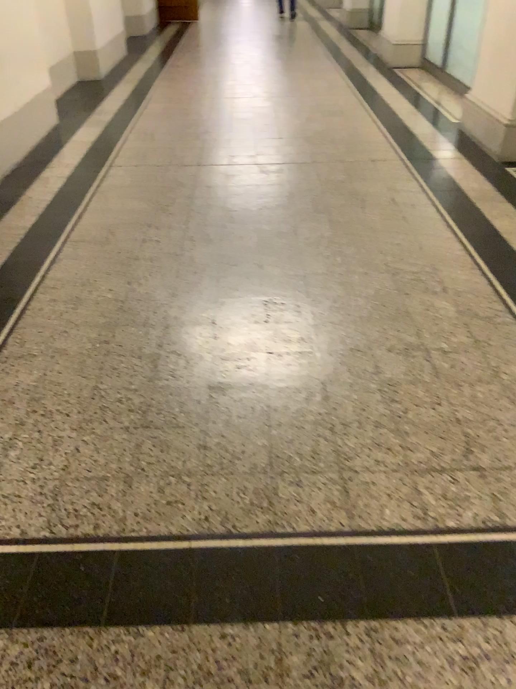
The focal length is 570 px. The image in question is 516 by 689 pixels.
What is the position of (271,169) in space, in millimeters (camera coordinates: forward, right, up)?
(3852, 98, 1129)

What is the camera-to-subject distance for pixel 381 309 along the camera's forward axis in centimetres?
237

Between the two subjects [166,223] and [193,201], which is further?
[193,201]

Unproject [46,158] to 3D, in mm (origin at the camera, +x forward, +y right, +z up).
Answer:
(4117, -1524, 1285)

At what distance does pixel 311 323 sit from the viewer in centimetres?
230

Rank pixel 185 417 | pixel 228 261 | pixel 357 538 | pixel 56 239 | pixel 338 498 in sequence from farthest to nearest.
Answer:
pixel 56 239 → pixel 228 261 → pixel 185 417 → pixel 338 498 → pixel 357 538

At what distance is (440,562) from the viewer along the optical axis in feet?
4.63

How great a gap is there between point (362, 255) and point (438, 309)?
22.0 inches

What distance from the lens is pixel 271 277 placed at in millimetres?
2625

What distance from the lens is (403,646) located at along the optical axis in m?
1.24

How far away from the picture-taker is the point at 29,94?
13.4ft

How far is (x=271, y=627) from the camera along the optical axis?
4.20ft

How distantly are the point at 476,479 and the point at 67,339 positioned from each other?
154cm

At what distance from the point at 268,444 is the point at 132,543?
1.64 ft

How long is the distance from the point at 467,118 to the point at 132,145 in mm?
2524

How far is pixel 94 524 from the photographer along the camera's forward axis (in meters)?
1.52

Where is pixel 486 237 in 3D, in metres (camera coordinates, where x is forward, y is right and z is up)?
(2.92, 1.18, 0.51)

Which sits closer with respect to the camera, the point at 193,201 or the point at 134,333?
the point at 134,333

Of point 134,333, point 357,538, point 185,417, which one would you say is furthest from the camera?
point 134,333

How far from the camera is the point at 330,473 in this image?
5.42 feet

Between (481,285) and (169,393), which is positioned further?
(481,285)

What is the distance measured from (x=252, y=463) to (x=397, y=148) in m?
3.29

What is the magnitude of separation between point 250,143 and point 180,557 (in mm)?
3572
